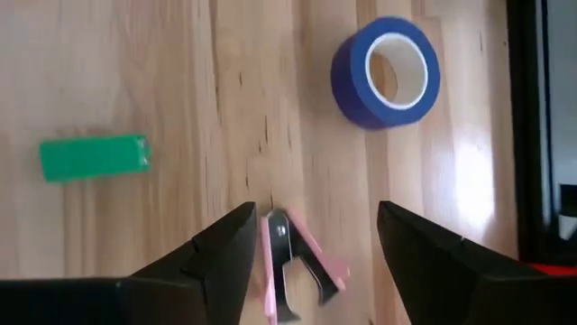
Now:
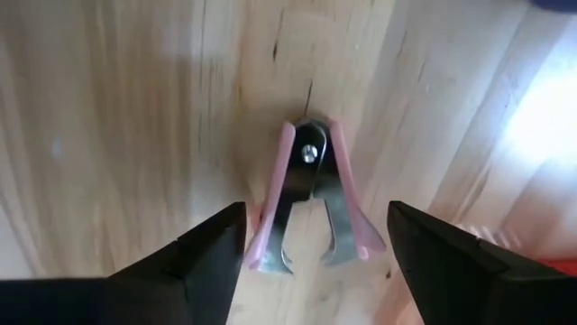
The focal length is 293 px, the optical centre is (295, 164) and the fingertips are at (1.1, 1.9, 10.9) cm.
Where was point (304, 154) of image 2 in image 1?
[277, 232]
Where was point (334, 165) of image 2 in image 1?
[298, 233]
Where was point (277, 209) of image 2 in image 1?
[274, 273]
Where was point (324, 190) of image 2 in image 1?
[298, 251]
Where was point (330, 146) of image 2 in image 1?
[291, 222]
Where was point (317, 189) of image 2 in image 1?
[294, 251]
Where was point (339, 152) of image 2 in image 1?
[298, 224]
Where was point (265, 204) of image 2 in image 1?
[265, 274]
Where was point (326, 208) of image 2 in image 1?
[304, 262]
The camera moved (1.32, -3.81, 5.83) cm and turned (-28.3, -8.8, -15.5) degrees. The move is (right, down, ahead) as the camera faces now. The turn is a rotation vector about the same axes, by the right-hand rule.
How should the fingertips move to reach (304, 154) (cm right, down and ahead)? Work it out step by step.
In image 1: (277, 232)
Lens distortion: small
Without the rotation = (277, 232) rotated by (28.3, 8.8, 15.5) degrees = (325, 85)
Parallax in y = 85 - 154 = -69 px
Pixels from centre = 85 - 164 = -79 px
Depth = (focal length × move down - pixels from centre × move ahead) / parallax = (293 × (-3.81) - (-79) × 5.83) / (-69) = (-1116.33 - (-460.57)) / (-69) = -655.76 / (-69) = 9.5 cm
Right of the camera = (x - centre x) × depth / focal length = (304 - 295) × 9.5 / 293 = 0.3 cm
Down from the camera = (y - centre y) × depth / focal length = (154 - 164) × 9.5 / 293 = -0.3 cm
From the fingertips = (right, down, depth) - fingertips = (0.3, -0.3, 9.5) - (1.1, 1.9, 10.9) = (-0.8, -2.2, -1.4) cm
Between the fingers? no
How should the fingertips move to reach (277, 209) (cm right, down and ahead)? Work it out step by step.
In image 1: (274, 273)
Lens distortion: small
Without the rotation = (274, 273) rotated by (28.3, 8.8, 15.5) degrees = (312, 122)
Parallax in y = 122 - 209 = -87 px
Pixels from centre = 122 - 164 = -42 px
Depth = (focal length × move down - pixels from centre × move ahead) / parallax = (293 × (-3.81) - (-42) × 5.83) / (-87) = (-1116.33 - (-244.86)) / (-87) = -871.47 / (-87) = 10.0 cm
Right of the camera = (x - centre x) × depth / focal length = (277 - 295) × 10.0 / 293 = -0.6 cm
Down from the camera = (y - centre y) × depth / focal length = (209 - 164) × 10.0 / 293 = 1.5 cm
From the fingertips = (right, down, depth) - fingertips = (-0.6, 1.5, 10.0) - (1.1, 1.9, 10.9) = (-1.7, -0.4, -0.9) cm
Between the fingers? yes
